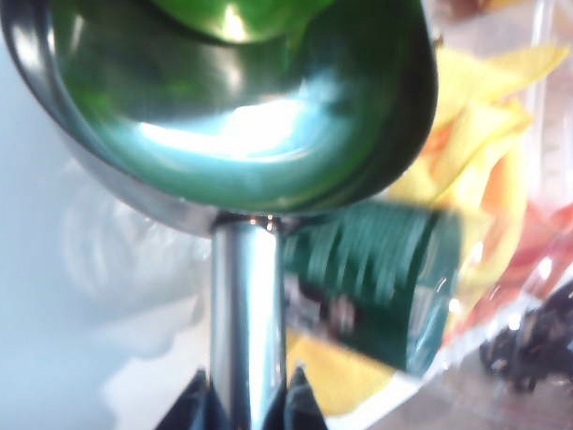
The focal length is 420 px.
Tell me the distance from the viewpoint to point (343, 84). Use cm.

Point (343, 84) appears at a camera distance of 14.9 cm.

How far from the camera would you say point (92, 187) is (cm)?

The distance from the camera to point (92, 187) is 18.8 cm.

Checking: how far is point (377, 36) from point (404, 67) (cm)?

From point (377, 36) to point (404, 67) it is 1.4 cm.

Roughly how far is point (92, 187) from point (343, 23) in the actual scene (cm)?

Straight-line distance, point (92, 187) to point (343, 23): 12.5 cm.

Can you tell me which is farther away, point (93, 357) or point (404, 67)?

Between point (404, 67) and point (93, 357), the one that lies farther from the camera is point (93, 357).

